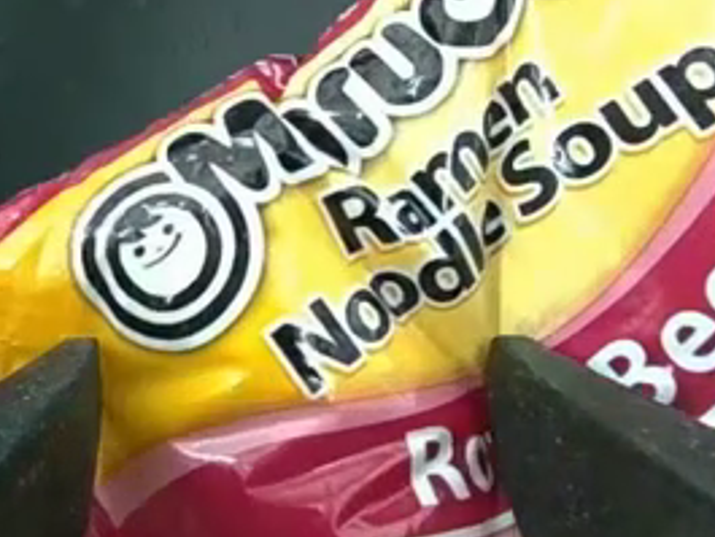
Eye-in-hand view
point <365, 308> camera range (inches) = 4.4
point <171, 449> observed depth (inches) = 4.2
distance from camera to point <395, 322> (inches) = 4.4
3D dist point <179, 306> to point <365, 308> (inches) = 0.9
